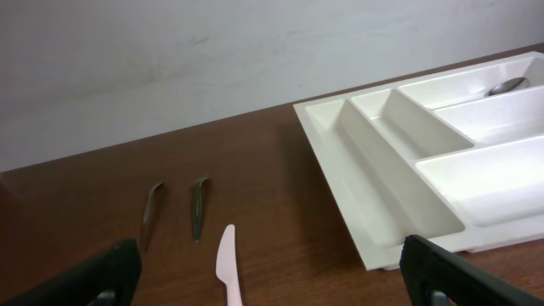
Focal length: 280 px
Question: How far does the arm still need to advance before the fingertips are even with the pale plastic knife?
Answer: Measured along the approach axis, the fingertips are short of the pale plastic knife by 5.5 inches.

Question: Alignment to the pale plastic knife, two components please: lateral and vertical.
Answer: For the TCP to aim directly at the pale plastic knife, the required in-plane correction is 2.0 inches left and 6.3 inches down.

